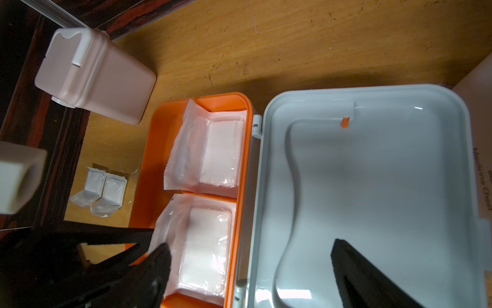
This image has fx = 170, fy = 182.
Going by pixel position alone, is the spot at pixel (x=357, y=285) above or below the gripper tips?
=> The spot at pixel (x=357, y=285) appears below the gripper tips in the image.
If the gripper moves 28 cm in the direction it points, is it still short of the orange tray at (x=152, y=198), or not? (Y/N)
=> N
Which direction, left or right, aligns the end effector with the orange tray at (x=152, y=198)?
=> Should be left.
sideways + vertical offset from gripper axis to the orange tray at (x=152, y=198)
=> Go 13.5 cm left and 7.1 cm down.
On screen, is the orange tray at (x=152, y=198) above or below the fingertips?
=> In the image, the orange tray at (x=152, y=198) is above the fingertips.
